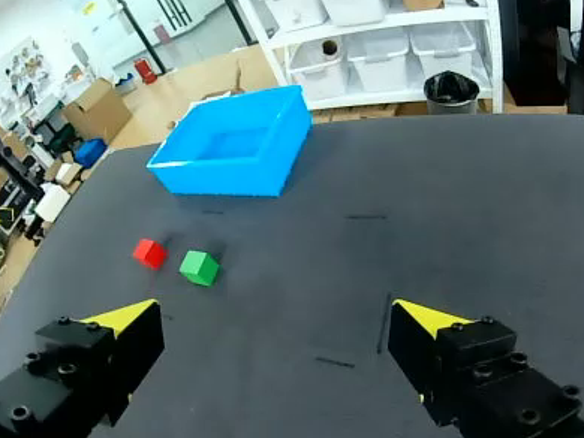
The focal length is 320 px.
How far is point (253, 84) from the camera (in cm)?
236.9
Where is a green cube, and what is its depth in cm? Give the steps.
Location: (199, 266)
Edges: (182, 259), (216, 276)
Apparent size = sqrt((216 - 182)**2 + (276 - 259)**2) = 38 px
True size ~ 4.5 cm
Depth = focal length * true size / apparent size = 320 * 4.5 / 38 = 37.9 cm
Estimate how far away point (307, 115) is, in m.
0.48
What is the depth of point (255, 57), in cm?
285.0
